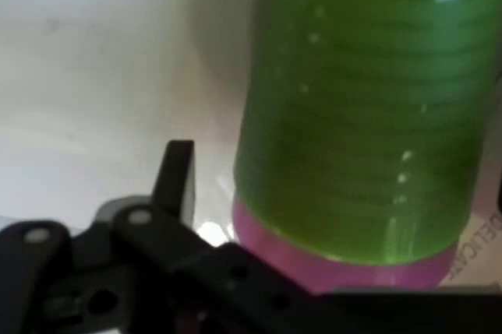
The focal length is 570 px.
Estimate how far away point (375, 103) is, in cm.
14.4
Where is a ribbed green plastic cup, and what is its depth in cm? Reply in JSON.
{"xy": [374, 72], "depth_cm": 14.1}
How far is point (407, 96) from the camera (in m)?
0.14
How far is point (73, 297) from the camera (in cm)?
11.1
